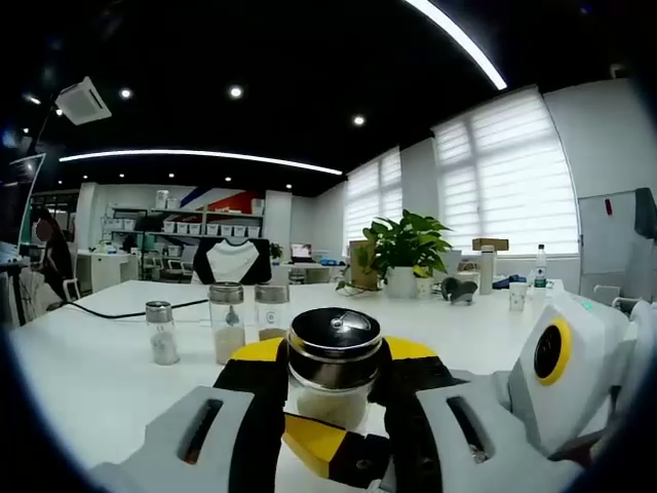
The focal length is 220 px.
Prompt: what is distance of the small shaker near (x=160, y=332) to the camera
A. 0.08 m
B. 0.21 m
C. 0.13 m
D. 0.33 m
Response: B

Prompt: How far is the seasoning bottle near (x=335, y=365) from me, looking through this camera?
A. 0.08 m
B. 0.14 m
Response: A

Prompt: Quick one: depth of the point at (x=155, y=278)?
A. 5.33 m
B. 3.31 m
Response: B

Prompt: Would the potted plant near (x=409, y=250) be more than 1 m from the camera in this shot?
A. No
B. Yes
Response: A

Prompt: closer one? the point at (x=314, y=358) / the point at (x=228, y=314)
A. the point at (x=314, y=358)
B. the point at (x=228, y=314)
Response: A

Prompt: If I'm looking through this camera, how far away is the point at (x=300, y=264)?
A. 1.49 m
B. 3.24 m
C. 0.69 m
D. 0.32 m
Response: B

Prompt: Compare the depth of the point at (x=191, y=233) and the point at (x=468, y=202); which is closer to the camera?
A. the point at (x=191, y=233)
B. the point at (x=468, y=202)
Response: B

